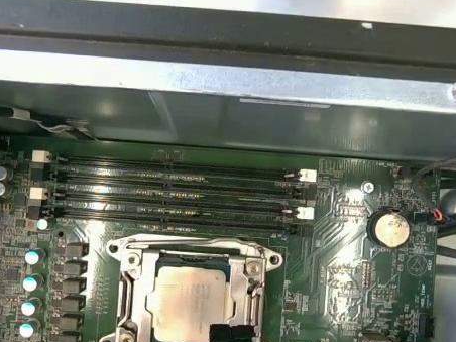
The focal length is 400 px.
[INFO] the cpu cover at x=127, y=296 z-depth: 9.0 in.
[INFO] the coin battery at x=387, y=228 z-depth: 9.1 in.
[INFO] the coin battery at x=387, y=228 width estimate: 0.9 in.
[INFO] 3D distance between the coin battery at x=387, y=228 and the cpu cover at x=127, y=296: 6.1 in.
